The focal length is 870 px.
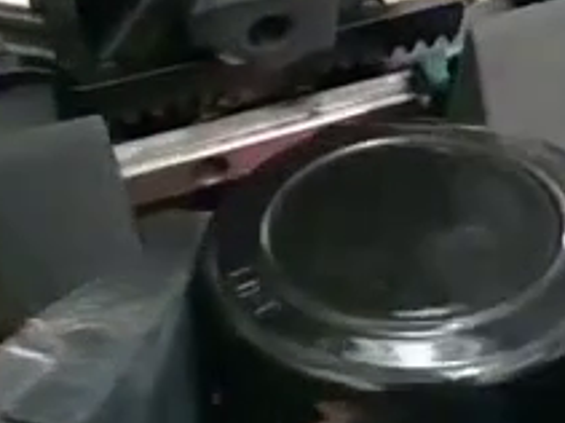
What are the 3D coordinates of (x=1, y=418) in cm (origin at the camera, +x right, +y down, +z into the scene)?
(-1.9, 1.4, 6.4)

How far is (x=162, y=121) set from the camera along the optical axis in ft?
0.446

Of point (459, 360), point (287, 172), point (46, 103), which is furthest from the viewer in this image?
point (46, 103)

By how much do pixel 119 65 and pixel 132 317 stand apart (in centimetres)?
6.3

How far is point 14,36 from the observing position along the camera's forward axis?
52.9 centimetres

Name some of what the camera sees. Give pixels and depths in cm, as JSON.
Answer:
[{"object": "cap", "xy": [413, 397], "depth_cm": 7.9}]

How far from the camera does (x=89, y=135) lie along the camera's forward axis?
112 millimetres

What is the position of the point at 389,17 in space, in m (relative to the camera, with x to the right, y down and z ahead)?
(0.017, -0.031, 0.134)

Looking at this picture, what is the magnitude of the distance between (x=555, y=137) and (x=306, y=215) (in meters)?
0.050

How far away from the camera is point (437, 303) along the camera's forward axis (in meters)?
0.085

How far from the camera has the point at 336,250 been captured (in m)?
0.091

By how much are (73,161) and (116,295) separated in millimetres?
33

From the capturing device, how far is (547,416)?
82 millimetres

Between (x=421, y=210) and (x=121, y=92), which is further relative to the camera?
(x=121, y=92)

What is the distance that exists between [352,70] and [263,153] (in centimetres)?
2.1

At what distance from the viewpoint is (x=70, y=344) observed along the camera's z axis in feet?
0.245

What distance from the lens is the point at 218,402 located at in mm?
95

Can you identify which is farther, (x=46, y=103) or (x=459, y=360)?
(x=46, y=103)
